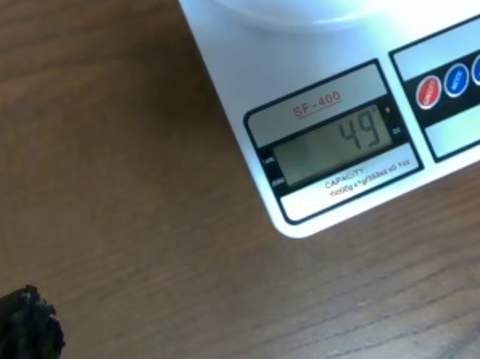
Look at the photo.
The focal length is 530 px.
With the gripper camera view in mind, would the display @ [355, 136] be narrower than 9 mm?
=> No
Which direction in the image, down or up, should the display @ [355, 136] be moved toward the white scale @ [387, 78]?
=> up
Does the display @ [355, 136] have to shift right or left so it's in the horizontal middle of the photo?
=> left
